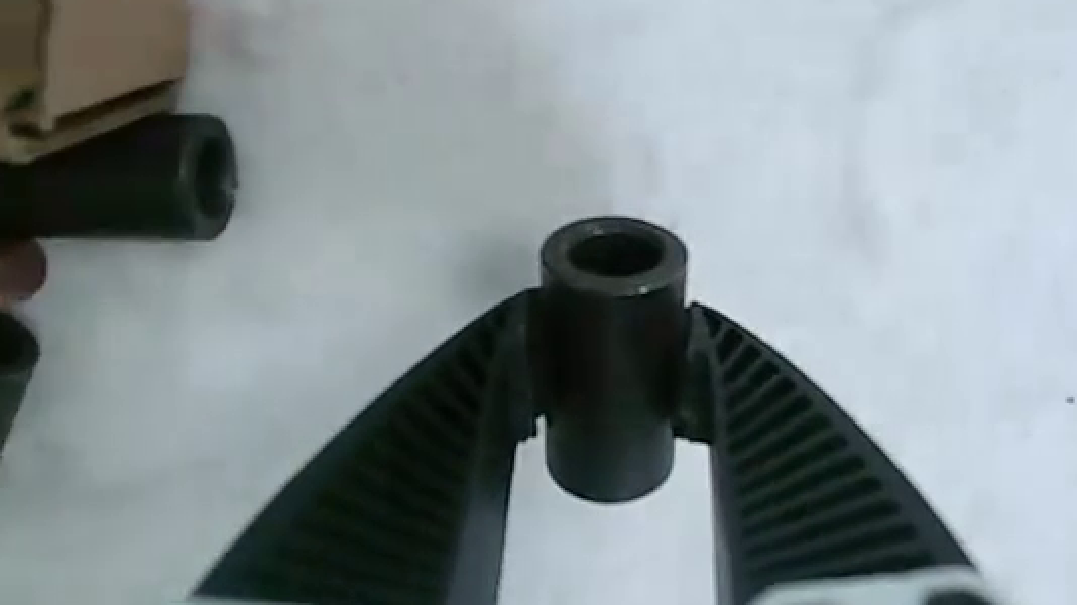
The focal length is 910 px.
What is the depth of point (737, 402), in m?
0.109
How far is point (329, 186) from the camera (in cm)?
14.3
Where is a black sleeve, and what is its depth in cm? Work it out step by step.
Pixel: (612, 390)
Edges: (590, 499), (623, 219)
Apparent size = sqrt((623 - 590)**2 + (499 - 219)**2) = 282 px
Actual size ~ 4.0 cm
Distance from the camera = focal length * actual size / apparent size = 910 * 4.0 / 282 = 12.9 cm
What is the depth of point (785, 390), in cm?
11.0
